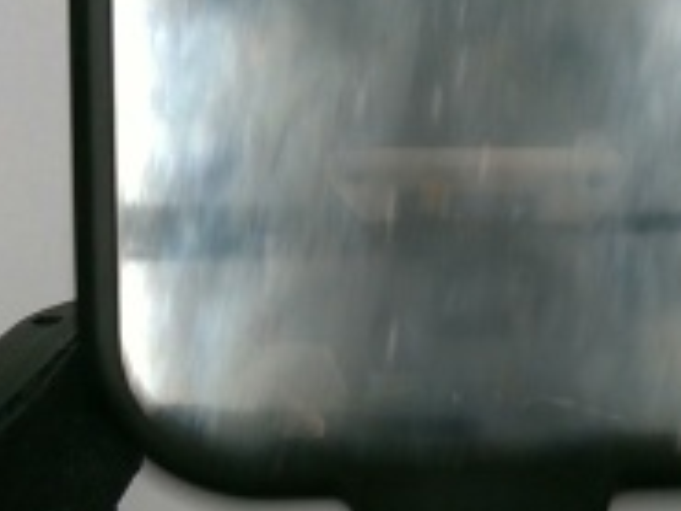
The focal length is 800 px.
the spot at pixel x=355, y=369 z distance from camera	0.07 metres.
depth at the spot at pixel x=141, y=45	0.07 metres.
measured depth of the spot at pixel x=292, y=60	0.07 metres.
